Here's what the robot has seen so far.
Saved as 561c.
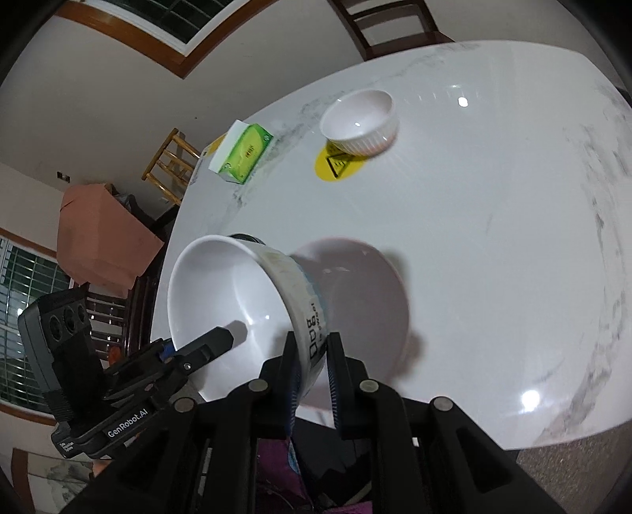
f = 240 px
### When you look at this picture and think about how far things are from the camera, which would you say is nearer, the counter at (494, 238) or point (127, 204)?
The counter at (494, 238)

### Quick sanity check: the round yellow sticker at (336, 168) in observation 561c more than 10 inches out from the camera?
Yes

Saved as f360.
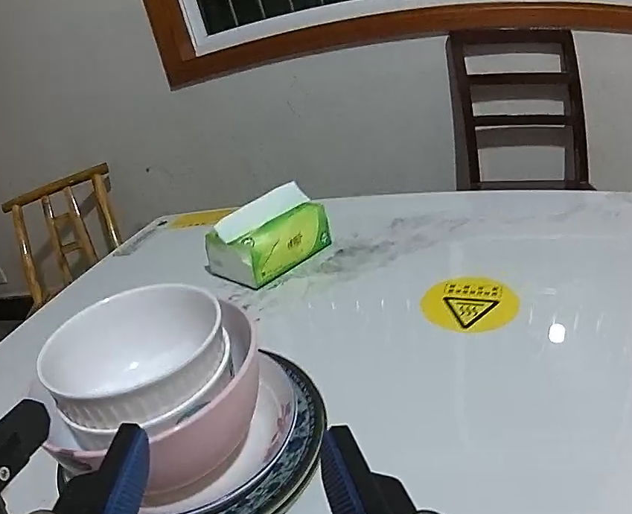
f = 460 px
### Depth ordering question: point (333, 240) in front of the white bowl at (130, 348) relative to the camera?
No

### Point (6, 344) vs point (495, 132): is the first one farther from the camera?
No

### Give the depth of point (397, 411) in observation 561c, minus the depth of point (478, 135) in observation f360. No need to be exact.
-43 inches

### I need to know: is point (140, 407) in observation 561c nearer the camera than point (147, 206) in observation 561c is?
Yes

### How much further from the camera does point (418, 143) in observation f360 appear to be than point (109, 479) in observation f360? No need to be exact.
Approx. 45 inches

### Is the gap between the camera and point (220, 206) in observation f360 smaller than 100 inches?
Yes

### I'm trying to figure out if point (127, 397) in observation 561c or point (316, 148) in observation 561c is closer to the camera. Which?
Point (127, 397) in observation 561c

